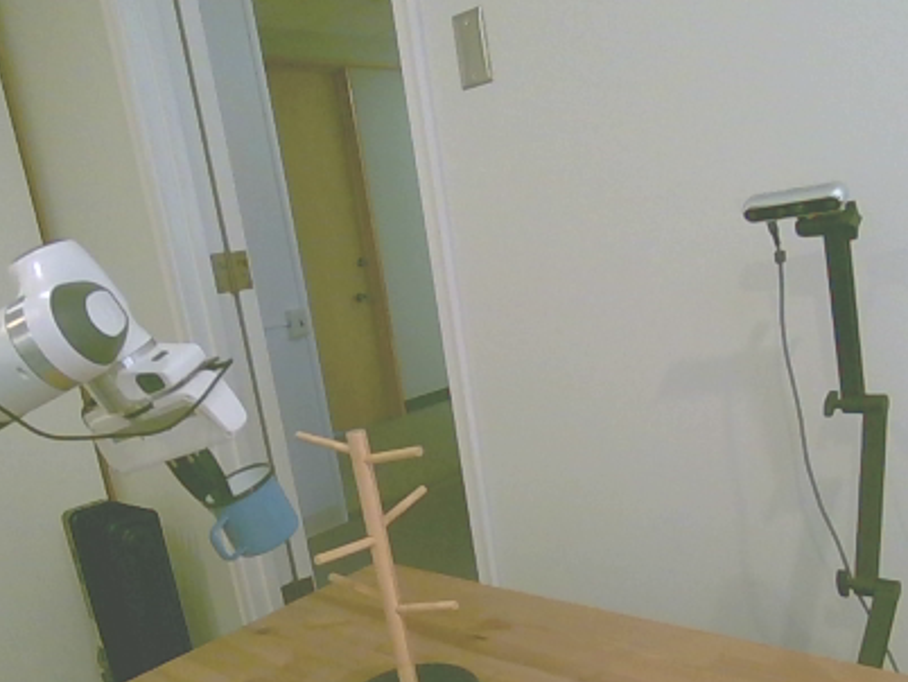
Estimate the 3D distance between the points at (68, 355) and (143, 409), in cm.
14.1
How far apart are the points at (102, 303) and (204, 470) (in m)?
0.224
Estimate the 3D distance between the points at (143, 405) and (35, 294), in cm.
16.8
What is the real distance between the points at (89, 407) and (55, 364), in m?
0.206
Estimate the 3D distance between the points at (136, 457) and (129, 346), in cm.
14.8
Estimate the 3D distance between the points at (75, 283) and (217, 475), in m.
0.269
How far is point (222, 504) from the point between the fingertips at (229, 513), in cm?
2.4
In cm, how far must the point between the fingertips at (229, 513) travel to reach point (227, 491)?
3.0
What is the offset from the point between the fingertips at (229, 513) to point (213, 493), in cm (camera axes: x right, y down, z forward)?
-0.9, -2.5, -2.9
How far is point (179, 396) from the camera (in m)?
0.935
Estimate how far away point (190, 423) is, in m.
0.964
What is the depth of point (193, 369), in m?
0.944
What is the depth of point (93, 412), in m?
1.023
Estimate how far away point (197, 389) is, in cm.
93.5
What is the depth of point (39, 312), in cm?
81.9
